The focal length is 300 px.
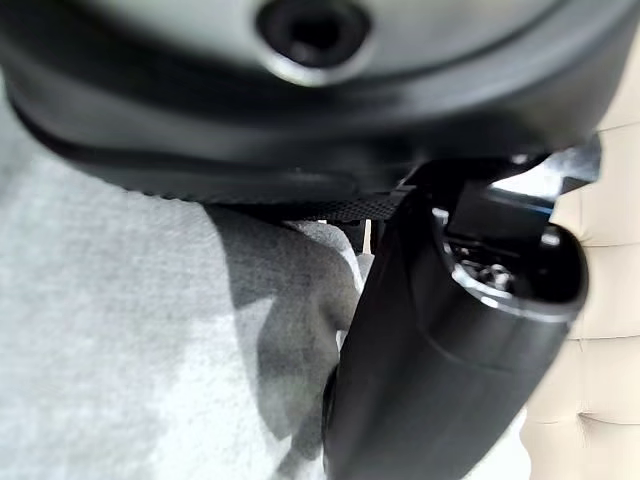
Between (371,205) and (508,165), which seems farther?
(371,205)

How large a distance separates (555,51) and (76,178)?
0.093m

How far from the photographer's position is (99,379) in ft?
0.207

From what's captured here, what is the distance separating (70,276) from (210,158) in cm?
4.0

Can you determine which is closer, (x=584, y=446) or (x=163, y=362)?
(x=163, y=362)

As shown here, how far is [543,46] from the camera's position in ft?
0.142

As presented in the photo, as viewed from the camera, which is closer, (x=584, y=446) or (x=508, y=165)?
(x=508, y=165)

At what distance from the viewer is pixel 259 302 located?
0.265ft

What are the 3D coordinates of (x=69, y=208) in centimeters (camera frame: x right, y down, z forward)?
(-5.7, -0.9, 6.5)

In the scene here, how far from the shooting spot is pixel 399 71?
0.046 meters

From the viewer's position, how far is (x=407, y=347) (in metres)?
0.063

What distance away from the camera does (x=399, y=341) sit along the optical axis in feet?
0.212

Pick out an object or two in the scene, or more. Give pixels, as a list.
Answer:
- grey cloth (120, 349)

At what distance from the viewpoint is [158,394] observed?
69mm

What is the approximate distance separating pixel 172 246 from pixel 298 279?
0.035 metres

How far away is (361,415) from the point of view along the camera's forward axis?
0.076m

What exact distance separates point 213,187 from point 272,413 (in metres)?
0.061

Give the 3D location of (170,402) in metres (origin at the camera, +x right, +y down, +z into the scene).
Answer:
(-0.038, 0.035, 0.070)
